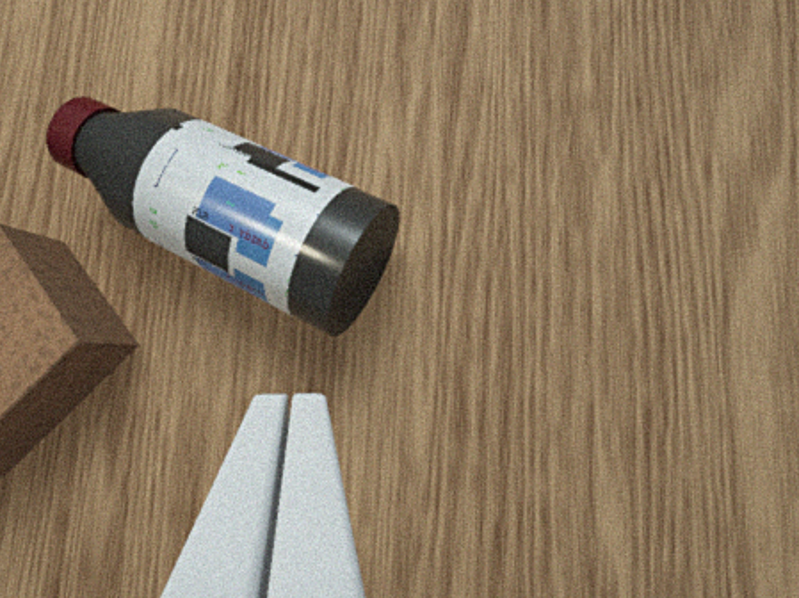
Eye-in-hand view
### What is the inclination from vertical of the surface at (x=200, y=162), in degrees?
Approximately 72°.

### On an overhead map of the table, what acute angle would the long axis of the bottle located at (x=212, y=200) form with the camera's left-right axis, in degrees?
Approximately 27°.

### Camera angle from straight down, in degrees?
Approximately 11°.

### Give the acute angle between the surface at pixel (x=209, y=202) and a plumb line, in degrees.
Approximately 83°.

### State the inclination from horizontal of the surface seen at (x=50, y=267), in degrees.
Approximately 90°.

